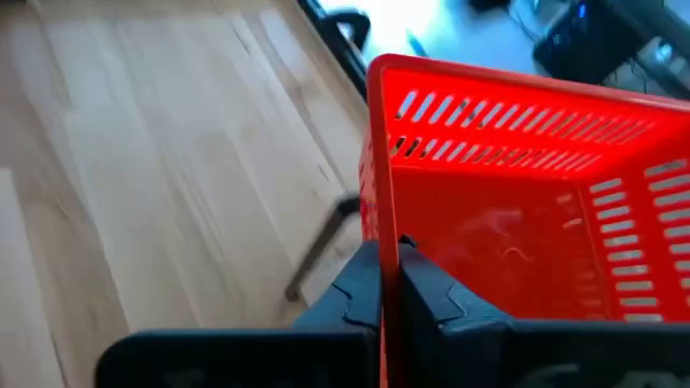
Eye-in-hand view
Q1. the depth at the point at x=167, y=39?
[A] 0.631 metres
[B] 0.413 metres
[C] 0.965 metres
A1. B

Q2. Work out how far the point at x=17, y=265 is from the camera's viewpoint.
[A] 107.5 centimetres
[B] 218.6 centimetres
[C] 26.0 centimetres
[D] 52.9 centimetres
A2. C

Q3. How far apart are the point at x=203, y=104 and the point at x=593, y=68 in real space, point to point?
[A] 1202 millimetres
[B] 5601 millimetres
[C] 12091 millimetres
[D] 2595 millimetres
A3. D

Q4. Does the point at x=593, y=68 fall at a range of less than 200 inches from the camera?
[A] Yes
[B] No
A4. A

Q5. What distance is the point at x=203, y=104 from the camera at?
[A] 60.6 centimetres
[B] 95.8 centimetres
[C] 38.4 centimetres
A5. C

